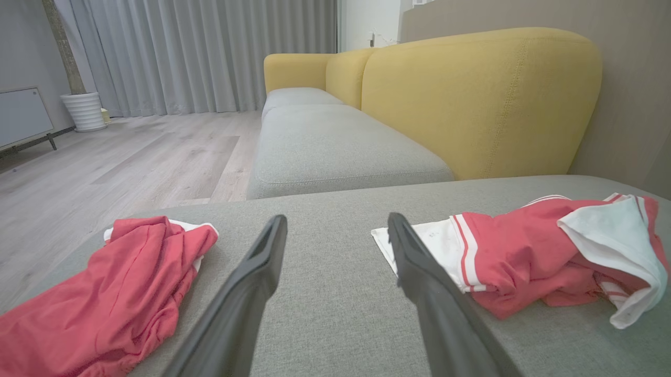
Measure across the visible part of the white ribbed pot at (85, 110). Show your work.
True size ≈ 28.0 cm
Edge pixels: (71, 114), (100, 107)
Apparent size = √((100 − 71)² + (114 − 107)²) = 30 px
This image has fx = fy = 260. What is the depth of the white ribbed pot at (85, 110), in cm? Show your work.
Depth = focal length × true size ÷ apparent size = 260 × 28.0 ÷ 30 = 242.7 cm
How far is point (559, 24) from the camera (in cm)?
71.3
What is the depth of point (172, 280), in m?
0.23
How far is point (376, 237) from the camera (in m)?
0.33
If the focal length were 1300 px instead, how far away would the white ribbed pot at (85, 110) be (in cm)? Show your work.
Depth = focal length × true size ÷ apparent size = 1300 × 28.0 ÷ 30 = 1213.3 cm
